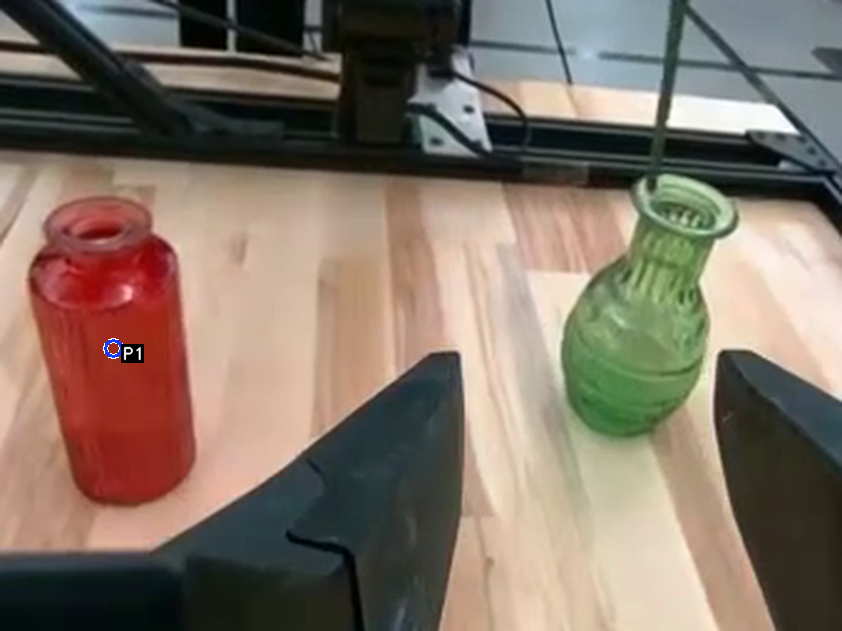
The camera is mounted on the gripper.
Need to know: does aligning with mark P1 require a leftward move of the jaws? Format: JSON {"estimate": true}
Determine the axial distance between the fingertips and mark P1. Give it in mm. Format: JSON {"estimate_mm": 165}
